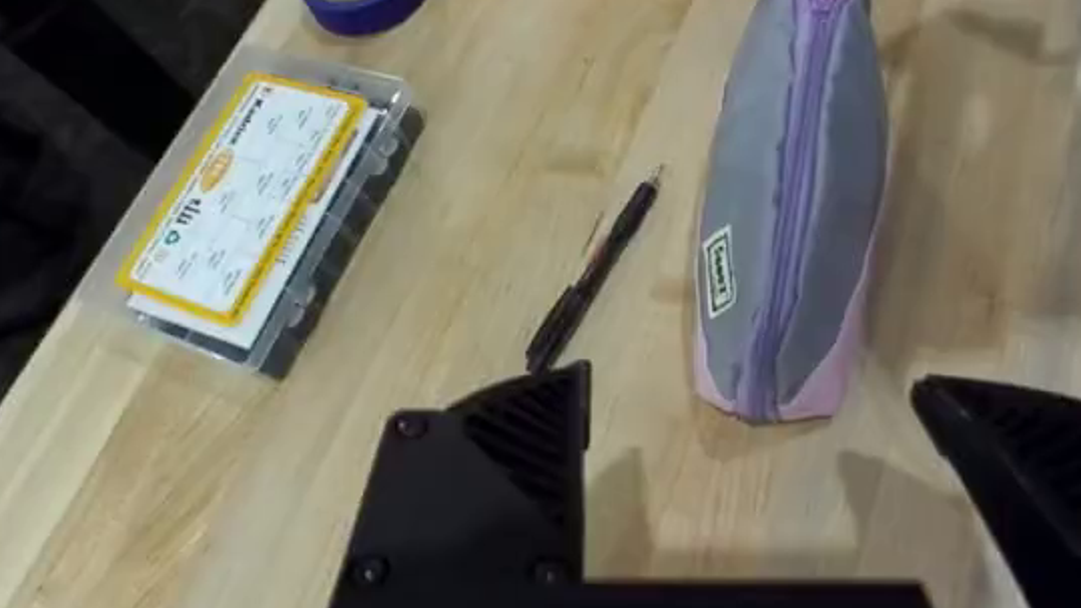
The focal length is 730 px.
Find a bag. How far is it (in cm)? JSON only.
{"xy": [799, 147], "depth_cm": 30.7}
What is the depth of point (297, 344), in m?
0.423
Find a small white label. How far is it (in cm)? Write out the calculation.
Position in the image: (718, 257)
Endpoints: (716, 232), (722, 312)
Size in pixels = √((722 − 716)² + (312 − 232)²) = 80 px
Physical size ≈ 3.6 cm
Depth = focal length × physical size ÷ size in pixels = 730 × 3.6 ÷ 80 = 32.9 cm
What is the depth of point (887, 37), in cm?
43.3
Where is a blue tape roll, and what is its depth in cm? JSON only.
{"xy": [370, 15], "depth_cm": 49.9}
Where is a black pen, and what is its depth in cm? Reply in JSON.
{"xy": [570, 308], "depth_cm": 39.7}
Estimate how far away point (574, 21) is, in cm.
48.2
